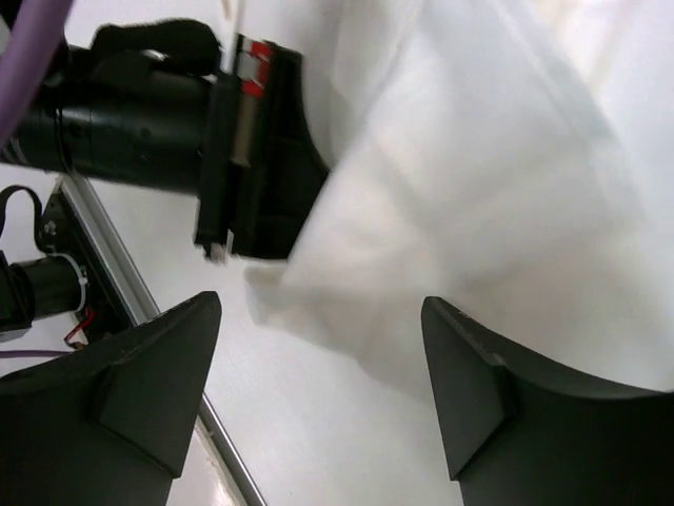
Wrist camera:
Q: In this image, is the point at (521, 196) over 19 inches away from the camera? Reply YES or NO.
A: NO
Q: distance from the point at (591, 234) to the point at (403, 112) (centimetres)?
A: Around 11.3 centimetres.
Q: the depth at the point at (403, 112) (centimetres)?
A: 22.6 centimetres or so.
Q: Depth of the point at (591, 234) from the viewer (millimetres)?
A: 190 millimetres.
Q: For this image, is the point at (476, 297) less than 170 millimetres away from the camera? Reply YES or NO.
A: NO
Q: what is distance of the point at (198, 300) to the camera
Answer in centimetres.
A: 13.3 centimetres.
